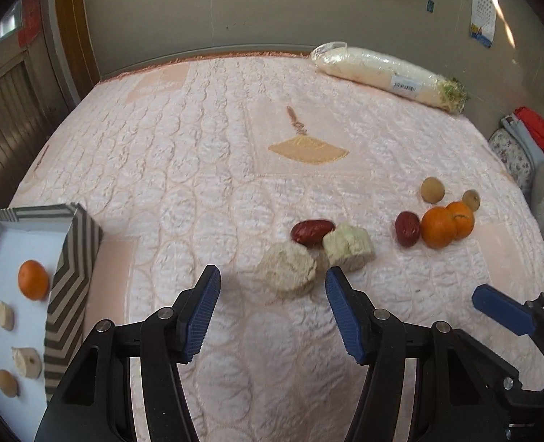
proximity winner point column 195, row 260 vs point column 302, row 162 = point column 195, row 260
camera depth of point column 187, row 163 (millimetres) = 182
depth to point column 319, row 339 (millimetres) = 112
